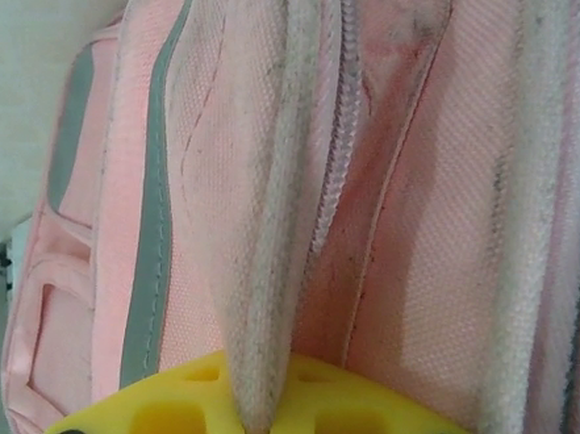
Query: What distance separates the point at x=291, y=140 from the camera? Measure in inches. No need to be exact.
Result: 3 in
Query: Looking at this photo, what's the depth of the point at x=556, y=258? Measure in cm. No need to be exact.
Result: 7 cm
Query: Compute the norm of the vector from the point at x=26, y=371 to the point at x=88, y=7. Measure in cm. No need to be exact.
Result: 24 cm
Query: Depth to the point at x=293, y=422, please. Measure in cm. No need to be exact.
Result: 7 cm
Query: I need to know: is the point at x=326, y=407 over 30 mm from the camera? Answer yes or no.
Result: Yes
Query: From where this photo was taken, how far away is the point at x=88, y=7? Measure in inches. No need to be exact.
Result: 12 in
